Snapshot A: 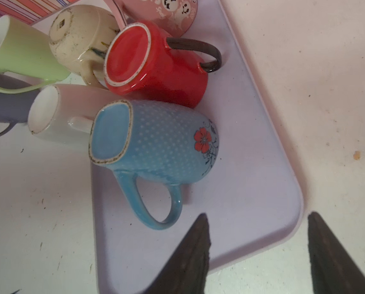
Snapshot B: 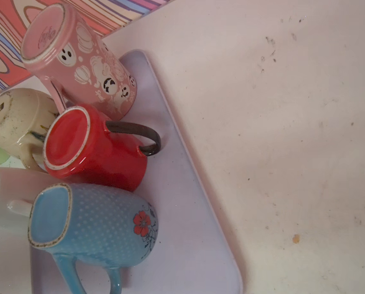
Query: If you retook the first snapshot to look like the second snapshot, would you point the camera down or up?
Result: Up.
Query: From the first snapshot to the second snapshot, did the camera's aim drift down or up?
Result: Up.
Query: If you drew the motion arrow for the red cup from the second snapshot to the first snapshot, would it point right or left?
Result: Right.
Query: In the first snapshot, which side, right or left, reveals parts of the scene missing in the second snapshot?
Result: Left.
